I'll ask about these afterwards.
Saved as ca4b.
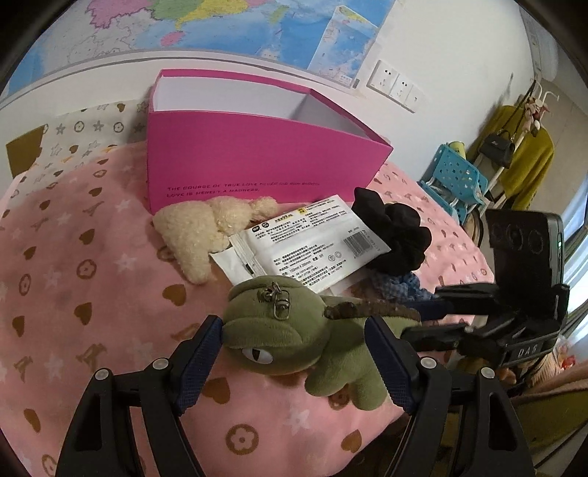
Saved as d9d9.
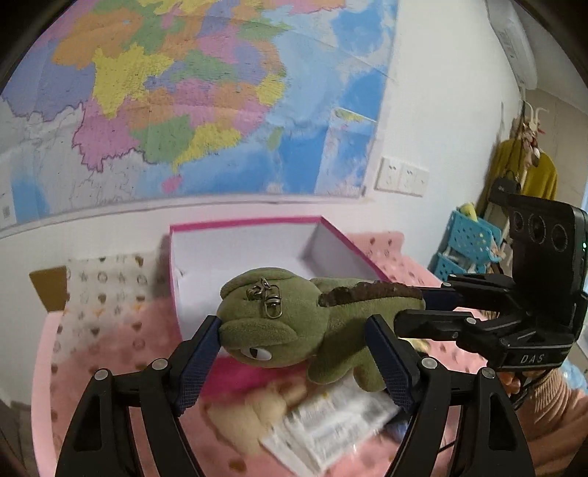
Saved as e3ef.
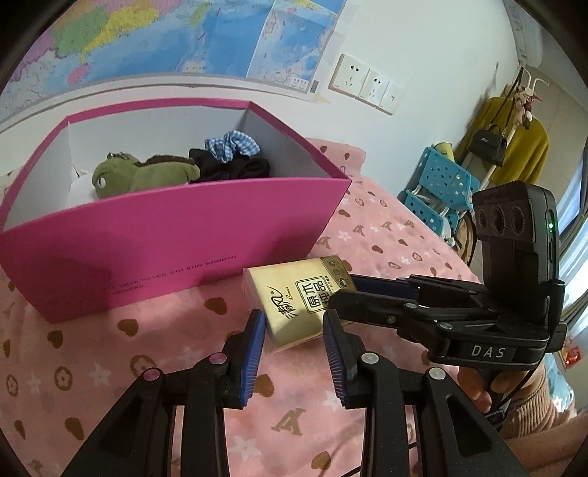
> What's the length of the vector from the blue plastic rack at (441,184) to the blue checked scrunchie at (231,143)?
816 mm
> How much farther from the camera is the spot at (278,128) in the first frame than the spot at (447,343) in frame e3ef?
92 mm
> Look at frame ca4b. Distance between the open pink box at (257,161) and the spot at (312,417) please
218 mm
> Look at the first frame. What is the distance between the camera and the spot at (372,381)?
114 mm
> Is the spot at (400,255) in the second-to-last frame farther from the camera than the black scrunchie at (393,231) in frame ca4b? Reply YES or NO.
YES
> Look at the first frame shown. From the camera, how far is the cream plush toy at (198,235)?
157 mm
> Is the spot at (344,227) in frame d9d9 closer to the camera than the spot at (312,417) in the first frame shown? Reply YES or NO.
NO
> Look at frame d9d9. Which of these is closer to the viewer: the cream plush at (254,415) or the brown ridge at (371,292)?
the brown ridge
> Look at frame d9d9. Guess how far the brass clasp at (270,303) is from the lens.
103 mm
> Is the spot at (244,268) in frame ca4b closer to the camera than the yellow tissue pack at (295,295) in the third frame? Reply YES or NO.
NO
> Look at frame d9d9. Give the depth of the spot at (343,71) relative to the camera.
317 mm
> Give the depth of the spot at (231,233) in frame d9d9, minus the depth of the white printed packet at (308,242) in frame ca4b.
190 mm
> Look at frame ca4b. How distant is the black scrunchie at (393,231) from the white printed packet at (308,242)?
101 mm
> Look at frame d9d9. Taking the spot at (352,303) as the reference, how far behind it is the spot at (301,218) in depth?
317 mm
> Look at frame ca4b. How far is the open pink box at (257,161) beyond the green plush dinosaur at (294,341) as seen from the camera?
97 mm
